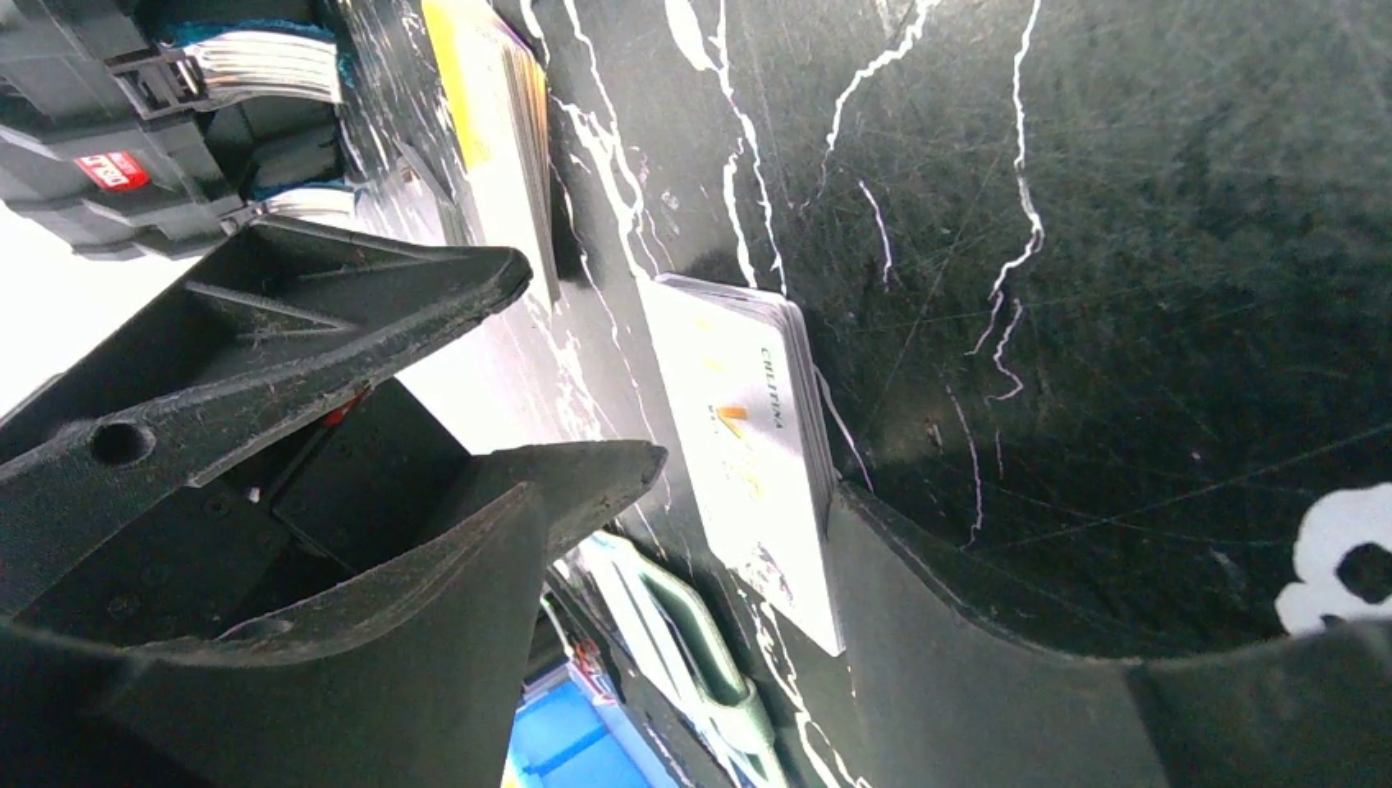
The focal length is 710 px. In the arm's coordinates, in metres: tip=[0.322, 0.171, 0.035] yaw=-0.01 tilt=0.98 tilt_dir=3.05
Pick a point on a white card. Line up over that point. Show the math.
White card: at (746, 445)
Where the gripper would land: (759, 453)
Error right in the picture ~ -0.004 m
Error up in the picture ~ -0.001 m
Picture right, in the arm's axes = (cos(yaw), sin(yaw)) = (cos(-0.01), sin(-0.01)) = (1.000, -0.010)
Picture up, in the arm's axes = (-sin(yaw), cos(yaw)) = (0.010, 1.000)
Move = error right * picture right + error up * picture up = -0.004 * (1.000, -0.010) + (-0.001) * (0.010, 1.000) = (-0.004, -0.001) m
Goal = tip + move = (0.322, 0.171) + (-0.004, -0.001) = (0.318, 0.170) m
Distance to move = sqrt((-0.004)**2 + (-0.001)**2) = 0.004 m
Already lined up (within 0.02 m)? 0.004 < 0.02, so yes
